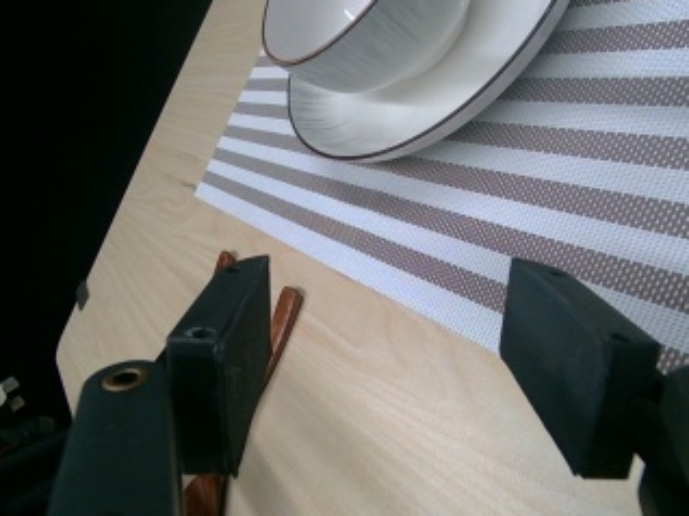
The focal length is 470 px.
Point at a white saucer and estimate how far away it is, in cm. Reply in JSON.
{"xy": [371, 126], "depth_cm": 26.2}
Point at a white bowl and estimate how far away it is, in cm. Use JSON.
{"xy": [354, 44], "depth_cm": 19.4}
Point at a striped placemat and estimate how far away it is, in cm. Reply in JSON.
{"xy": [618, 176], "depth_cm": 17.0}
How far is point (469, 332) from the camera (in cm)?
19.3
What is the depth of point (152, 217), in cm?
48.5
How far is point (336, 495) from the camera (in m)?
0.214
